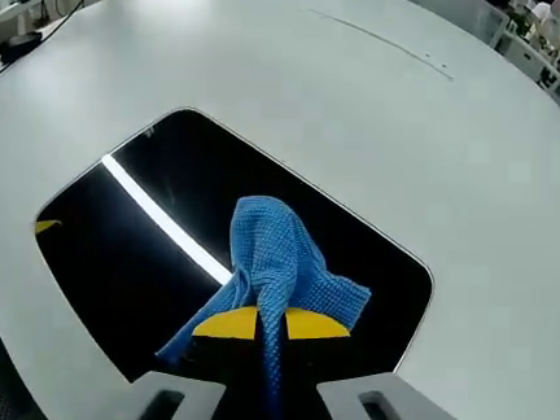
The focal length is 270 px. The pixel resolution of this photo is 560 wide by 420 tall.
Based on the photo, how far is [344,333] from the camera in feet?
0.279

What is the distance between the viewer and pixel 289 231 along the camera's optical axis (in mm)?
132

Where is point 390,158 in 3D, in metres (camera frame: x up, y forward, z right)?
(0.040, 0.208, 0.091)

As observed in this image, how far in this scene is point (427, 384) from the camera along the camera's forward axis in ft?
0.391

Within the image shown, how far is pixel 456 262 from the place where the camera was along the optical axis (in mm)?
164

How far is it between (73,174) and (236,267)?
0.145 metres

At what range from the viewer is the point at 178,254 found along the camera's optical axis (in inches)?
5.54

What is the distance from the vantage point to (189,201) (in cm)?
15.9

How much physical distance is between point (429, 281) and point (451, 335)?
4.1cm

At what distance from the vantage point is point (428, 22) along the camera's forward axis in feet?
1.751

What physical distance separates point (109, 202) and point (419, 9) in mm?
985

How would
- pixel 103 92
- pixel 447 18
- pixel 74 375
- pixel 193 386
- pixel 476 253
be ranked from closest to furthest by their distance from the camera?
pixel 193 386 < pixel 74 375 < pixel 476 253 < pixel 103 92 < pixel 447 18

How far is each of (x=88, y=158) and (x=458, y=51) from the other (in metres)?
0.692

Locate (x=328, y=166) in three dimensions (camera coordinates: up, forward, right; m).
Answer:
(0.031, 0.193, 0.035)

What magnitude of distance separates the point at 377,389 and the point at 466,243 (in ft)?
0.549

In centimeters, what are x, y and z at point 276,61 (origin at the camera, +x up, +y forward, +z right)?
(16.1, 26.7, -0.1)

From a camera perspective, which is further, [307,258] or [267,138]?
[267,138]

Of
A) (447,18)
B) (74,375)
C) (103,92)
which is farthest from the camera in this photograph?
(447,18)

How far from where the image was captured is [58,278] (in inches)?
4.67

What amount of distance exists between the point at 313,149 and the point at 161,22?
1.091ft

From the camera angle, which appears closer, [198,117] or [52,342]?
[52,342]

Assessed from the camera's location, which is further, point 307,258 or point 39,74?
point 39,74

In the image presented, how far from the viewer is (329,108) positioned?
231 millimetres
